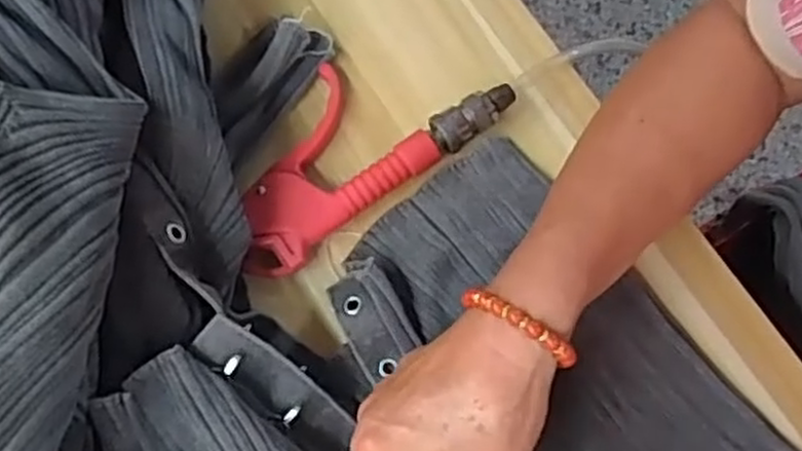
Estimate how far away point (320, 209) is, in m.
0.43
